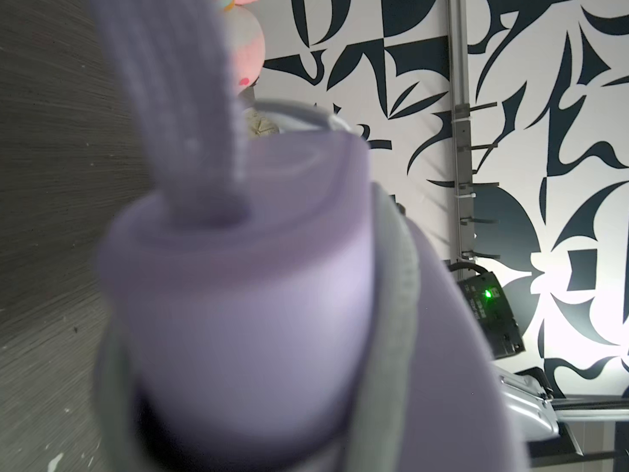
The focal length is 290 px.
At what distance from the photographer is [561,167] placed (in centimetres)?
63.6

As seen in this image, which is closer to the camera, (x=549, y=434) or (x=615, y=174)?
(x=549, y=434)

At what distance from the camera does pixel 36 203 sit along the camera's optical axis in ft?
0.595

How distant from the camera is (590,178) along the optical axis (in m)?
0.633

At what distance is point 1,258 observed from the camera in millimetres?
162

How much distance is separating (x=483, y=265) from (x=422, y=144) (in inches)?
12.27

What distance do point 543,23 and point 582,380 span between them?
0.790 m

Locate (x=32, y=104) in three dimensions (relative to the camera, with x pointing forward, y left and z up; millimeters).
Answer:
(182, 182, 80)

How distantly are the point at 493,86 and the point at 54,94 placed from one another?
74.6 cm

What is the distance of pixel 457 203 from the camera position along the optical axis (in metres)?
0.673

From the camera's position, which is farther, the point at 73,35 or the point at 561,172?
the point at 561,172

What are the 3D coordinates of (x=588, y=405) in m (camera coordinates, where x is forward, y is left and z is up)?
(0.724, -0.673, -0.391)

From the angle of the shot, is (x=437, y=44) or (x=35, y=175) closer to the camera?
(x=35, y=175)

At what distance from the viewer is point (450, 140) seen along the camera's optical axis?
2.141ft

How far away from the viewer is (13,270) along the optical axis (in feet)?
0.552

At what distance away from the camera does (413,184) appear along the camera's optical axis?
0.683 m

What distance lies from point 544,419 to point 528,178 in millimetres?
503
